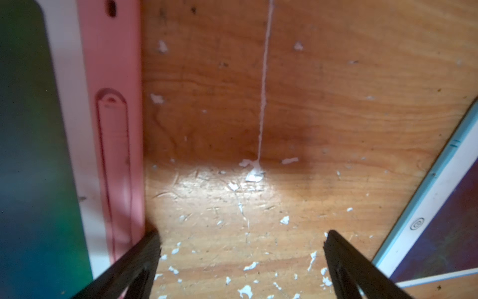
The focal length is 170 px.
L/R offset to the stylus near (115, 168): 0.06 metres to the left
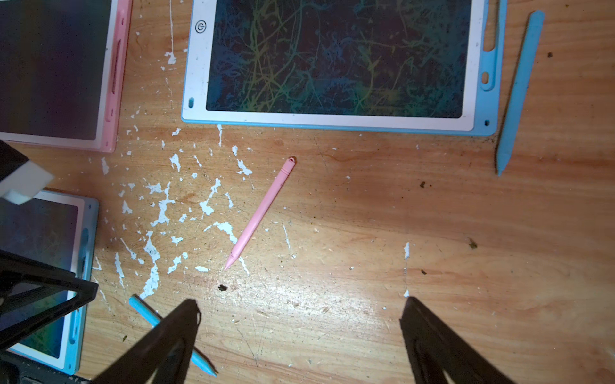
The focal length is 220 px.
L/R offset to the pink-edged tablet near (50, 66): 0.32 metres to the left
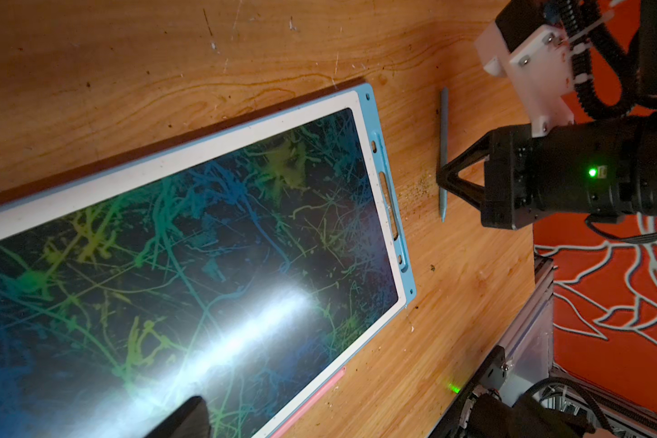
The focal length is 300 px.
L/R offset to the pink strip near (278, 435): 0.06 metres to the left
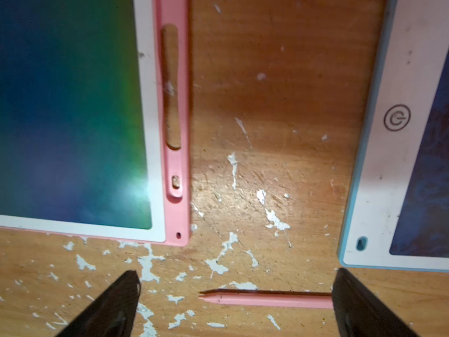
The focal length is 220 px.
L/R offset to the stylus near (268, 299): 0.02 metres to the right
